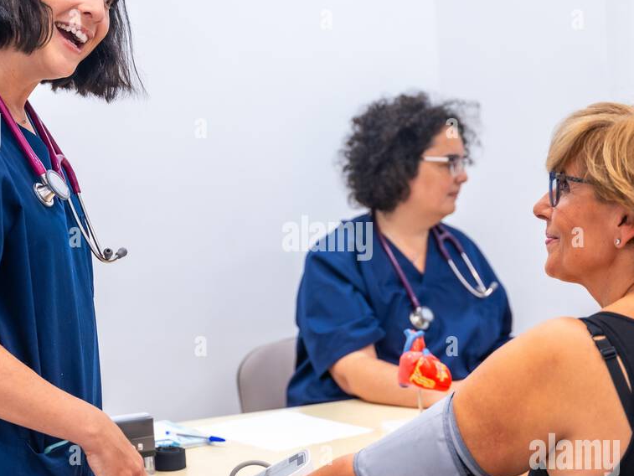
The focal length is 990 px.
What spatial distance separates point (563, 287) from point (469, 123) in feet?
2.00

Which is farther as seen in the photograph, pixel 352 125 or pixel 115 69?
pixel 352 125

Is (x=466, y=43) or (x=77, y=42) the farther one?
(x=466, y=43)

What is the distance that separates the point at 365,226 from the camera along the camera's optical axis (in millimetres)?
2914

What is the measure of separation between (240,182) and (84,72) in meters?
1.43

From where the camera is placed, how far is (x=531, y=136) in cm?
331

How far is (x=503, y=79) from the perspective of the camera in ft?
11.2

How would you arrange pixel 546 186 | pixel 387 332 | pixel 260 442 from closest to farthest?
pixel 260 442 → pixel 387 332 → pixel 546 186

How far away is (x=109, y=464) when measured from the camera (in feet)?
4.61

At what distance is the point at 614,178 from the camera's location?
4.12 feet

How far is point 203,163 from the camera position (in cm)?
317

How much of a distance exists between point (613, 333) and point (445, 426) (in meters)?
0.24

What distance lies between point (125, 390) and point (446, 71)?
65.4 inches

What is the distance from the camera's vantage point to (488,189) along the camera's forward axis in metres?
3.52

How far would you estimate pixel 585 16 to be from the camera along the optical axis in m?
3.11

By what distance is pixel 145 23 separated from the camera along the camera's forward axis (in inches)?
120

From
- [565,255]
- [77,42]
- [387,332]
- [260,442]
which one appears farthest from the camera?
[387,332]

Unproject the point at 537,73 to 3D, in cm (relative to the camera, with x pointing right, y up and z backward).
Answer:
(72, 54, -328)

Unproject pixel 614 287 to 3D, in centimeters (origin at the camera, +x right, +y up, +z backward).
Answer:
(39, -6, -130)

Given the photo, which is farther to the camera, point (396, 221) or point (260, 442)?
point (396, 221)

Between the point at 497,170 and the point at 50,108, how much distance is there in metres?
1.52

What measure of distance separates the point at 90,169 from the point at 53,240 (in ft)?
4.96

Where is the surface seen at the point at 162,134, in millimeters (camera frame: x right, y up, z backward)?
(-475, 318, -3087)
